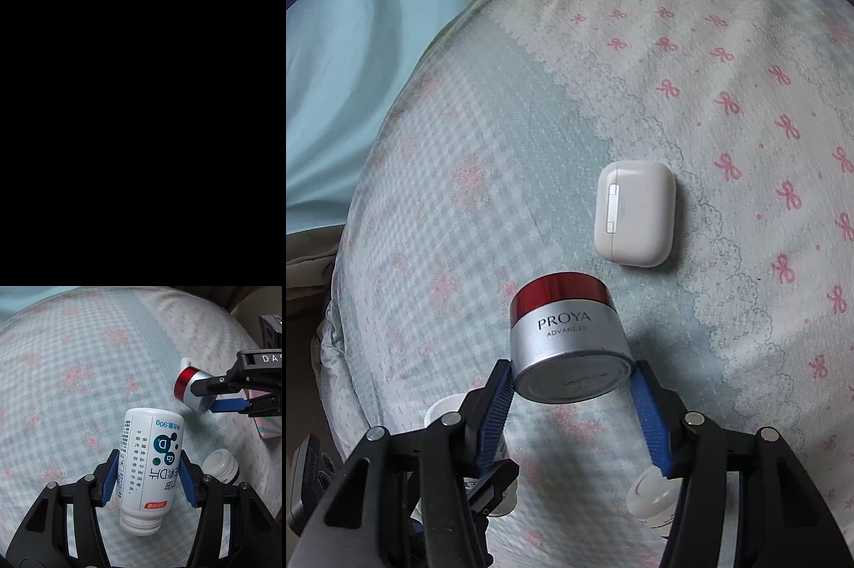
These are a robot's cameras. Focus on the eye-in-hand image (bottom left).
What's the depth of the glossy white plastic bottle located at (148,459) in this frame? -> The depth is 0.09 meters.
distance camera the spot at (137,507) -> It's about 0.09 meters away.
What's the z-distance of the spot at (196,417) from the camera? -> I'd say 0.21 meters.
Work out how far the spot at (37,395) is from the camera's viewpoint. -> Close to 0.16 meters.
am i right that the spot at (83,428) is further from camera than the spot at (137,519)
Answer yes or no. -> yes
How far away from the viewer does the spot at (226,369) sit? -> The depth is 0.25 meters.
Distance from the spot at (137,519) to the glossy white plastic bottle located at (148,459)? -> They're about 0.05 meters apart.
